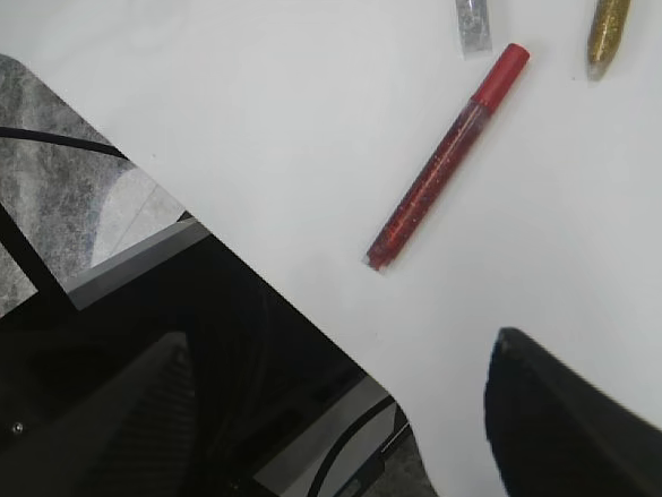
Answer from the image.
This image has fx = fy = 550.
Prompt: At which pixel can you see a red glue stick, and how far away, in mm?
Response: (447, 156), 276 mm

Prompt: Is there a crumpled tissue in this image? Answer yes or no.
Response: no

